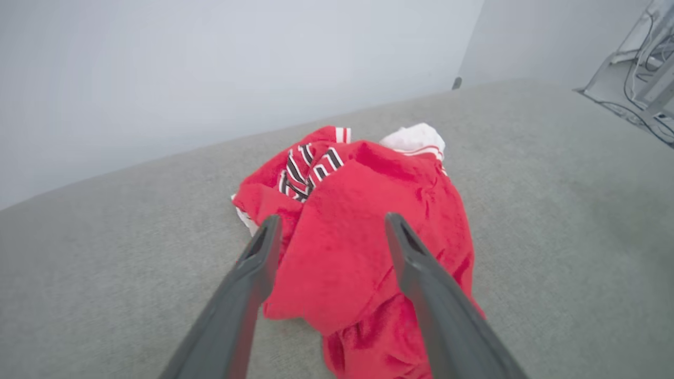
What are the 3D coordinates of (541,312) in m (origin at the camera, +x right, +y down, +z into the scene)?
(0.174, 0.111, 0.210)

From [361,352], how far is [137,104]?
0.471 m

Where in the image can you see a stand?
(639,68)

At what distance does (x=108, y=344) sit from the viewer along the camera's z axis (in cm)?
19.9

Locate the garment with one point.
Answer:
(347, 231)

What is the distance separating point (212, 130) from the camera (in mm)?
485

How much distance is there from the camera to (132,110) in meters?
0.404

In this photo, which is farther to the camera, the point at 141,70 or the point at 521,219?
the point at 141,70

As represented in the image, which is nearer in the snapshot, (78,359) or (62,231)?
(78,359)

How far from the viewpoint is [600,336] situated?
20.1 centimetres

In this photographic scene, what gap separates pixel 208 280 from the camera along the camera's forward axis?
0.227 m

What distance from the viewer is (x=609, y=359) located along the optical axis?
0.630ft

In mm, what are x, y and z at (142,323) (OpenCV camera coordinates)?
(-162, 119, 208)

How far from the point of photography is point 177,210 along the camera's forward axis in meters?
0.277

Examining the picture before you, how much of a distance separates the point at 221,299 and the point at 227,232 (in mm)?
206

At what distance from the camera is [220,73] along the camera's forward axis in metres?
0.426

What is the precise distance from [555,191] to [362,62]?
0.406 m

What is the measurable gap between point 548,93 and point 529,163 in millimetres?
214

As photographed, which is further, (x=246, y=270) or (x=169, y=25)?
(x=169, y=25)
